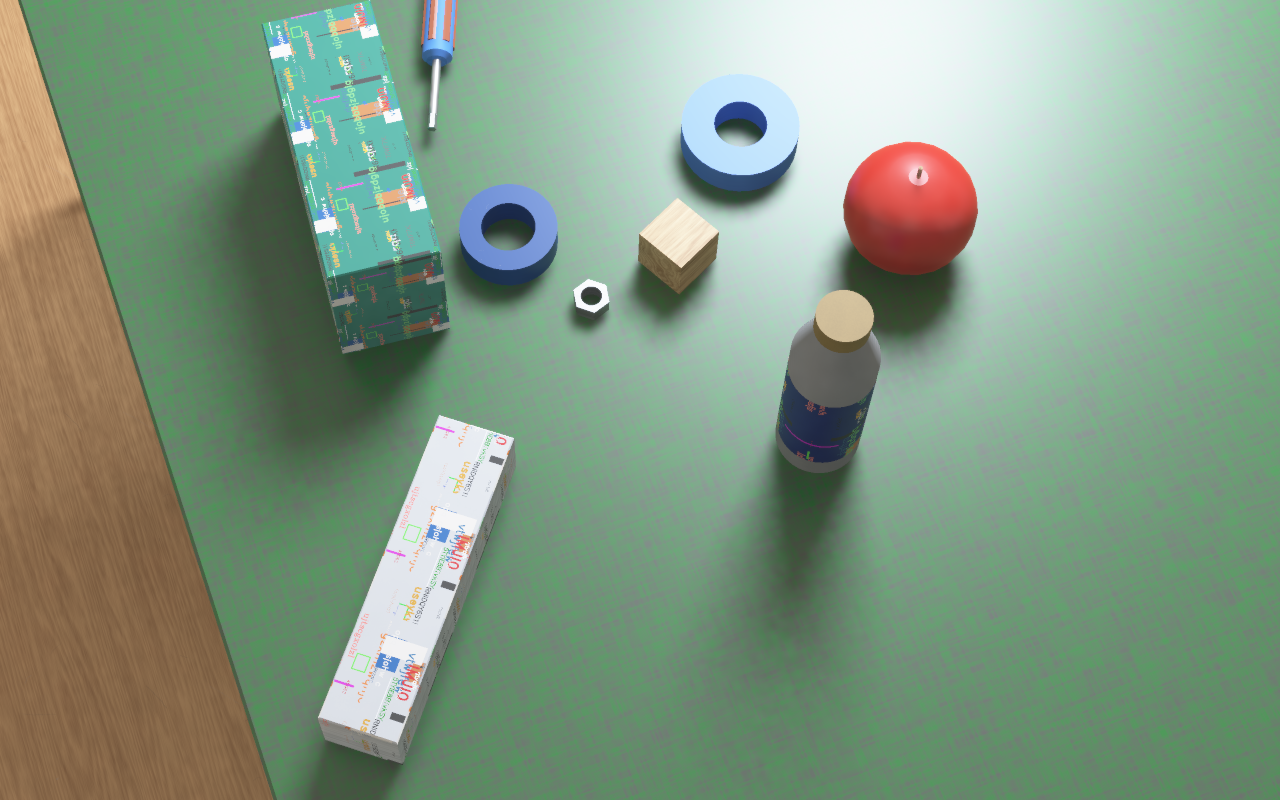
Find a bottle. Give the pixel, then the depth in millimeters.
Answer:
[828, 384], 1192 millimeters

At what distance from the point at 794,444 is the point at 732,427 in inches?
1.87

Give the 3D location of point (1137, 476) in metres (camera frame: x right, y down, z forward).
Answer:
(0.283, 0.044, 1.294)

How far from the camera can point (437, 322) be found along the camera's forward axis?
1.31m

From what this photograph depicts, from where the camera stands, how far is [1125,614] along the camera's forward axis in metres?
1.26

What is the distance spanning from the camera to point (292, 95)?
127.9 cm

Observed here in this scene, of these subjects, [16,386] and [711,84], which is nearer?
[711,84]

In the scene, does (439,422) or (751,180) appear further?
(751,180)

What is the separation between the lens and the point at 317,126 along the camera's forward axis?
1270mm

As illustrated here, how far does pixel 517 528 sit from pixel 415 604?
0.09 meters

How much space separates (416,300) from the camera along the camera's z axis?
1.28m

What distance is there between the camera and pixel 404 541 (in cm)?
122.4

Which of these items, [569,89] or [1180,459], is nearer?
[1180,459]

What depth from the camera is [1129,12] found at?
1428 millimetres

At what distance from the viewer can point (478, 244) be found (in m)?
1.33

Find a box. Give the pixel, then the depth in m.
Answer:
[418,591], 1.212 m

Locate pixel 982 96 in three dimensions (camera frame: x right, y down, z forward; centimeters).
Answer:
(21.1, -18.7, 140.0)

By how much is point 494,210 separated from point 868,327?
280 millimetres

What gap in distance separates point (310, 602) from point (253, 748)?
653 millimetres
